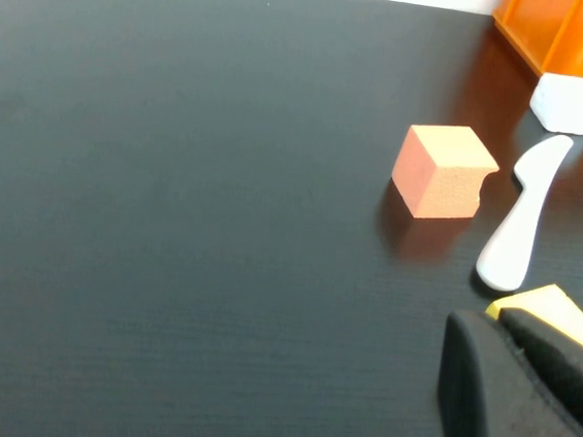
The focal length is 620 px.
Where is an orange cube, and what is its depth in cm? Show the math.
Location: (444, 163)
Opposite edges: (393, 171), (488, 173)
Size in the image = sqrt((488 - 393)**2 + (173 - 171)**2) = 95 px
Actual size ~ 5.3 cm
Distance from the camera = focal length * actual size / size in the image = 620 * 5.3 / 95 = 34.6 cm
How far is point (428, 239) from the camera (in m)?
0.33
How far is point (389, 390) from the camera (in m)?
0.26
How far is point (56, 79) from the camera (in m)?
0.39
